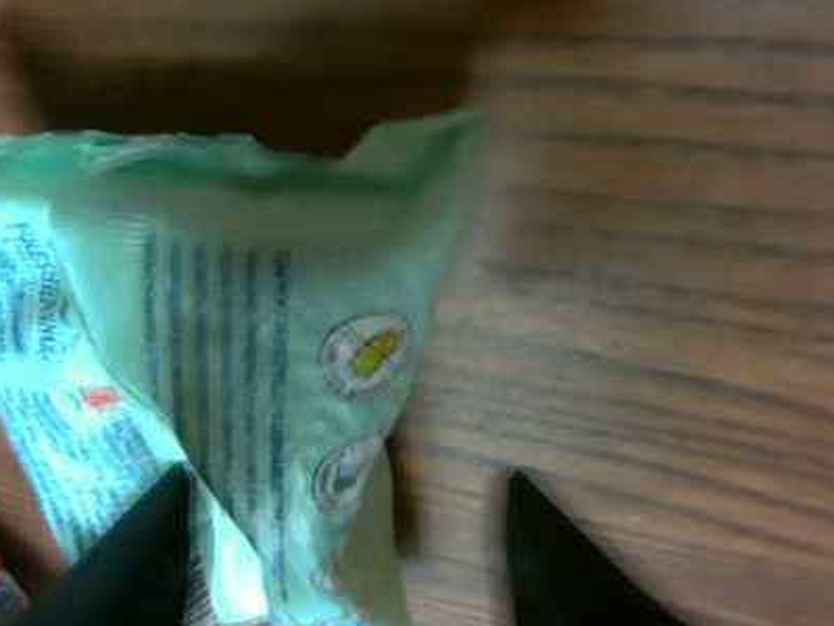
How big is the gap between the gripper tips and the teal packet near (190, 276), in meters? Number only. -> 0.042
